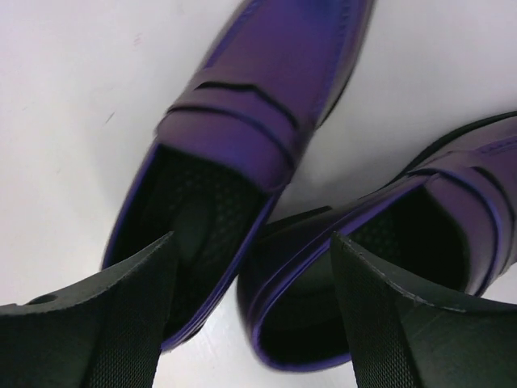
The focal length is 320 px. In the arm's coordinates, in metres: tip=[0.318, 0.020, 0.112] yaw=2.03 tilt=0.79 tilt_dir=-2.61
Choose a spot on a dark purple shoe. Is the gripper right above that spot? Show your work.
Dark purple shoe: at (221, 161)
Where the gripper would land: (255, 230)
Offset right in the picture ≈ -0.015 m
Offset up in the picture ≈ 0.037 m
Picture right, in the arm's axes = (cos(yaw), sin(yaw)) = (cos(2.03), sin(2.03)) = (-0.443, 0.896)
Picture up, in the arm's axes = (-sin(yaw), cos(yaw)) = (-0.896, -0.443)
Move = offset right · picture right + offset up · picture up = -0.015 · (-0.443, 0.896) + 0.037 · (-0.896, -0.443) = (-0.027, -0.030) m
New position = tip + move = (0.318, 0.020) + (-0.027, -0.030) = (0.291, -0.010) m
Length of the move = √((-0.027)² + (-0.030)²) = 0.040 m
Lined up (within 0.02 m)? 0.040 ≥ 0.02, so no
